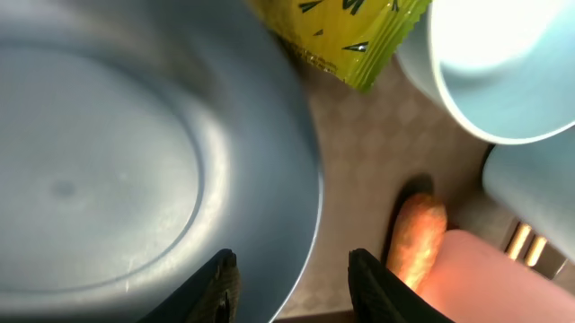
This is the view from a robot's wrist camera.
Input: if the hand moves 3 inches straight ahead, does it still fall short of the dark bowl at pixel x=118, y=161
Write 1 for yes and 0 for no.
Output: 0
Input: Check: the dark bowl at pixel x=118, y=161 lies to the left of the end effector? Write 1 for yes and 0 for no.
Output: 1
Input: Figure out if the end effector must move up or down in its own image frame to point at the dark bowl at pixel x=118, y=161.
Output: up
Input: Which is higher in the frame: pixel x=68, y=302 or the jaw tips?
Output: the jaw tips
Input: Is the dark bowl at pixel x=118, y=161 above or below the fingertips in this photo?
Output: above
